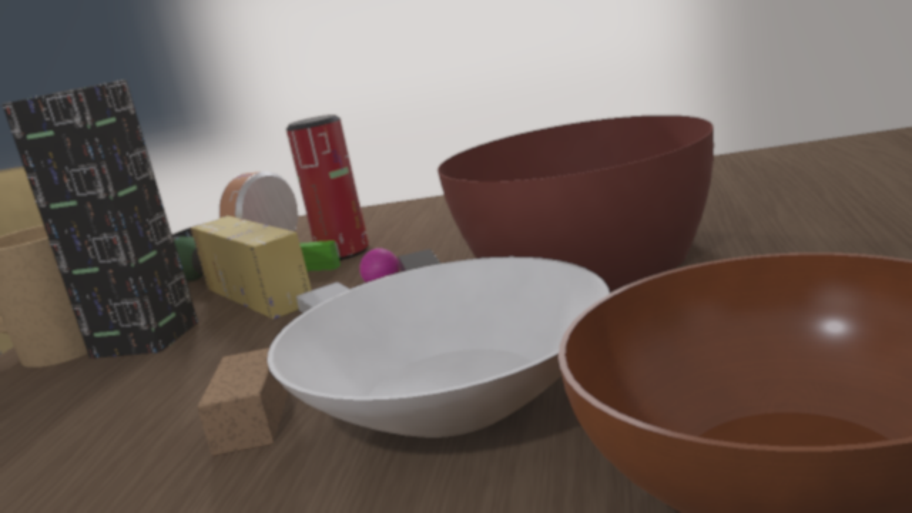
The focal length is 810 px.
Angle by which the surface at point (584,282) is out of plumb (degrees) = 27
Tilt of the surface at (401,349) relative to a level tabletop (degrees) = 38
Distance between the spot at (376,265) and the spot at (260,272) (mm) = 92
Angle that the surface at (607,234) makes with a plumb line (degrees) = 16
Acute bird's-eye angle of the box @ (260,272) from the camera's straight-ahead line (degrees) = 34
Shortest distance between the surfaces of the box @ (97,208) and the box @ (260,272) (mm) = 40
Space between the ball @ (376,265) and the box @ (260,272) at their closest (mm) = 42
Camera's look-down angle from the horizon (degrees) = 17
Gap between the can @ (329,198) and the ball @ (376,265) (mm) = 93
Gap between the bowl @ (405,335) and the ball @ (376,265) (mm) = 128
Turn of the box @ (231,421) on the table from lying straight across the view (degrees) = 86
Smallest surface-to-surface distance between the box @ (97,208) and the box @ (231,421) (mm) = 143
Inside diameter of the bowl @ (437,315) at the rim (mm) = 181
